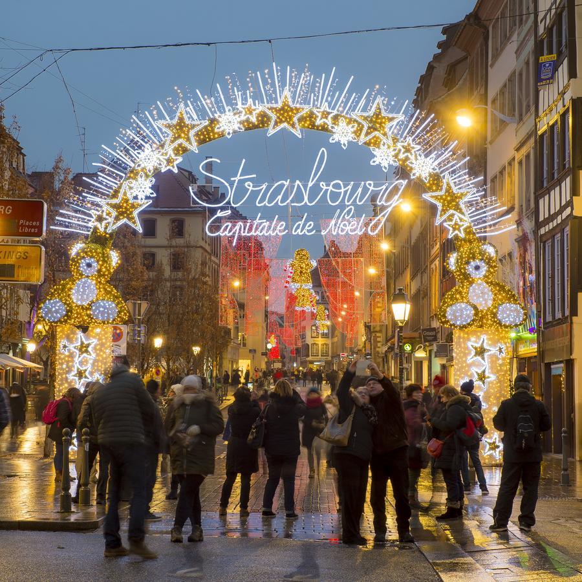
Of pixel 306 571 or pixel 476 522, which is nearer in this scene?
pixel 306 571

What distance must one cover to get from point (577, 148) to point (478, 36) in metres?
14.8

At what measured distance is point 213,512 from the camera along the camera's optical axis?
1477cm

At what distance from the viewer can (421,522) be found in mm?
13734

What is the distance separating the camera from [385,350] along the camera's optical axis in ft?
252

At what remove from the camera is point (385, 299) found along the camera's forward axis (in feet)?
236

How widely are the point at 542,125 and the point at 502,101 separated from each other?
6.51 meters

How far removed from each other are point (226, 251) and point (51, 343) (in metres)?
33.3

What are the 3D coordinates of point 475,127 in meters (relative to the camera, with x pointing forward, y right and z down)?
(38.72, 6.59, -5.85)

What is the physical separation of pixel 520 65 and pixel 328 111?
11.3 metres

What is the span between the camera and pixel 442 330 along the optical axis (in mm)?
49156

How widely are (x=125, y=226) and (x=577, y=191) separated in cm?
3862

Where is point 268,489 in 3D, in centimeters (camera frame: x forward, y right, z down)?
(1443, -30, 265)

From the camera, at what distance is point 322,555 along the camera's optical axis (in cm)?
1091

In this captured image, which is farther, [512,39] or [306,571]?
[512,39]

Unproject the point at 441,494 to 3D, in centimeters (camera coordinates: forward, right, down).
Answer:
(1733, 240, 325)

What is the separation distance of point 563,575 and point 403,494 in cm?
270

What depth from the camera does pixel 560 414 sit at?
2758 centimetres

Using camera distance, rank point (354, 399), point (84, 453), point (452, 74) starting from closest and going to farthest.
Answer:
point (354, 399), point (84, 453), point (452, 74)

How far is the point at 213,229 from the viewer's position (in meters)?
73.3

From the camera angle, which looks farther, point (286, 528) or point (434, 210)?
point (434, 210)

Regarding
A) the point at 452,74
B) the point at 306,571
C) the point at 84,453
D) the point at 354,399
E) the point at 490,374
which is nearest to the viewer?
the point at 306,571

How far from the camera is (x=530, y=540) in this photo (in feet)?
38.9
